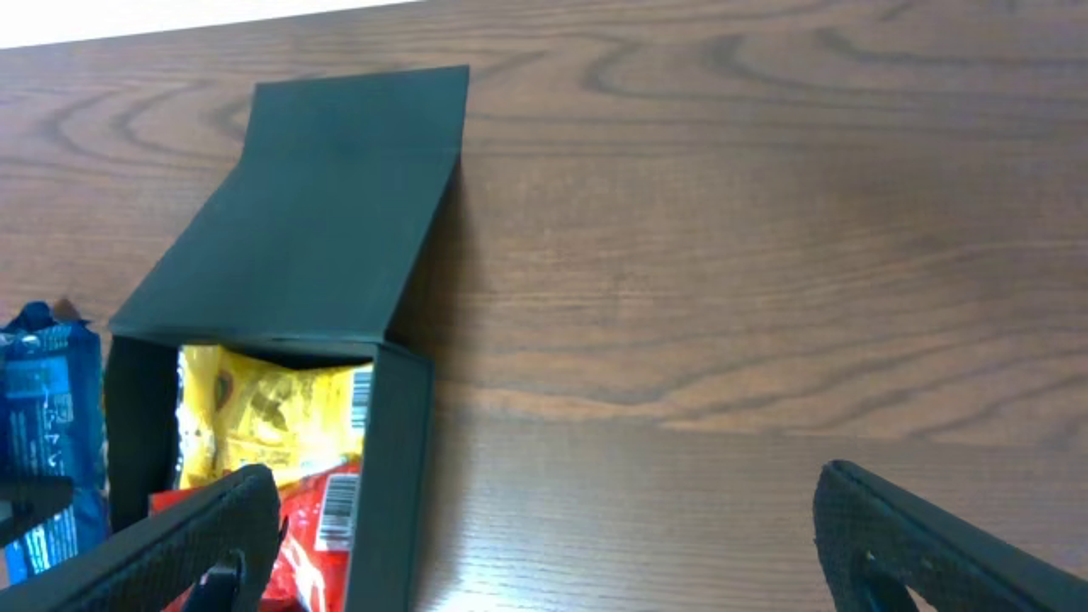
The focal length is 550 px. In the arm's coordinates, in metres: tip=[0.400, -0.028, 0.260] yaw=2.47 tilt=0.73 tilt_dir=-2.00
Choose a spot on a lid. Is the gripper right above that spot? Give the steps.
Lid: pixel (284, 269)
Spot straight below the gripper: (628, 473)
Error right in the image ≈ -0.219 m
Error up in the image ≈ 0.128 m
Image right, in the arm's axes = (cos(yaw), sin(yaw)) = (cos(2.47), sin(2.47)) = (-0.783, 0.622)
Image up, in the arm's axes = (-sin(yaw), cos(yaw)) = (-0.622, -0.783)
Move = error right × image right + error up × image up = -0.219 × (-0.783, 0.622) + 0.128 × (-0.622, -0.783) = (0.092, -0.236) m
Goal = tip + move = (0.400, -0.028) + (0.092, -0.236) = (0.492, -0.264) m
Distance to move = √(0.092² + (-0.236)²) = 0.253 m
Lined up (within 0.02 m)? 0.253 ≥ 0.02, so no
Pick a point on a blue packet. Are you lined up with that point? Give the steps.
Blue packet: pixel (51, 349)
Spot straight below the gripper: (628, 473)
Error right in the image ≈ -0.258 m
Error up in the image ≈ 0.055 m
Image right, in the arm's axes = (cos(yaw), sin(yaw)) = (cos(2.47), sin(2.47)) = (-0.783, 0.622)
Image up, in the arm's axes = (-sin(yaw), cos(yaw)) = (-0.622, -0.783)
Move = error right × image right + error up × image up = -0.258 × (-0.783, 0.622) + 0.055 × (-0.622, -0.783) = (0.168, -0.204) m
Goal = tip + move = (0.400, -0.028) + (0.168, -0.204) = (0.568, -0.232) m
Distance to move = √(0.168² + (-0.204)²) = 0.264 m
Lined up (within 0.02 m)? 0.264 ≥ 0.02, so no
